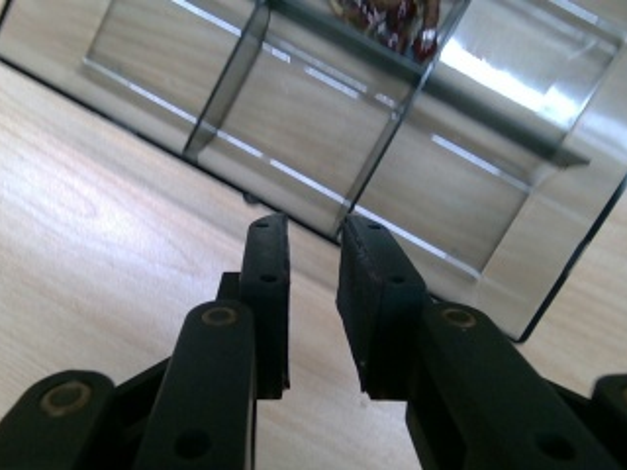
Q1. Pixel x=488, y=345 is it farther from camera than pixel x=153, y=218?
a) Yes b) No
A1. b

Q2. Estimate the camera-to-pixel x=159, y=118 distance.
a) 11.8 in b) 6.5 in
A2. b

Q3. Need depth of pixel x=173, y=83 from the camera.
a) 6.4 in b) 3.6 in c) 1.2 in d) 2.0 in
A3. a

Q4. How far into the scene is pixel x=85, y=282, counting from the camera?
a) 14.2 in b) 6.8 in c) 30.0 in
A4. b

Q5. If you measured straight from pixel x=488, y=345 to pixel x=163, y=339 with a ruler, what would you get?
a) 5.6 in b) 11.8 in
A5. a

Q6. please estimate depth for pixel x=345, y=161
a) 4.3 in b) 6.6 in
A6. b

